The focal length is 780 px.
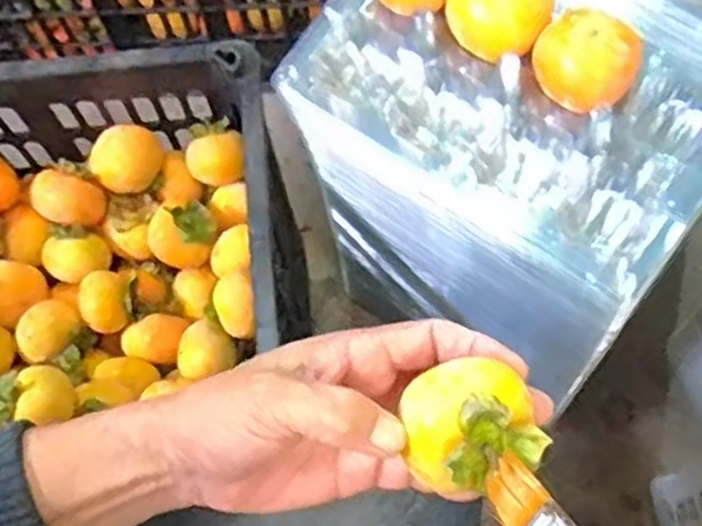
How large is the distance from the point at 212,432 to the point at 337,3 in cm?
31.3

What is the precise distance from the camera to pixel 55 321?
633 millimetres

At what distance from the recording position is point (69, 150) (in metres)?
0.721

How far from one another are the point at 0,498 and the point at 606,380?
0.629 metres

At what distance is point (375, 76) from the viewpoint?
1.717ft

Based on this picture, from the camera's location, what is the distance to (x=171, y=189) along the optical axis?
0.695 metres

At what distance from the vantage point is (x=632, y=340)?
784 millimetres

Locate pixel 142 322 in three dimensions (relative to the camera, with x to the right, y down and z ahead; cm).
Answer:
(-17.2, 5.4, 66.3)

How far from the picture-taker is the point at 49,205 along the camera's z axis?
67.2cm

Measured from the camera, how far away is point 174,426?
0.311m

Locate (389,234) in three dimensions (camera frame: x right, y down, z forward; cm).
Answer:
(3.2, -1.9, 63.1)

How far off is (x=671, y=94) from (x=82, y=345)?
1.567ft

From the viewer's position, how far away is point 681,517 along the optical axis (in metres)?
0.688

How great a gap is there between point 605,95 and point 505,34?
6.7 cm

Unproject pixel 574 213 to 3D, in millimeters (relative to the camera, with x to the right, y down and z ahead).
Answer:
(132, -27, 462)

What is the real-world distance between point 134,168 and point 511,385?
0.474m

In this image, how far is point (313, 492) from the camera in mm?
335
